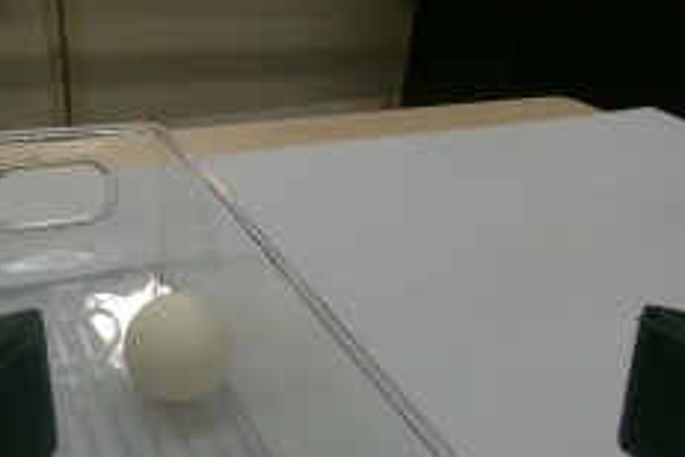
1. Wider than 8 cm? I mean the little off-white ball. True or false?
False
2. please estimate depth for the little off-white ball
Approx. 24.0 cm
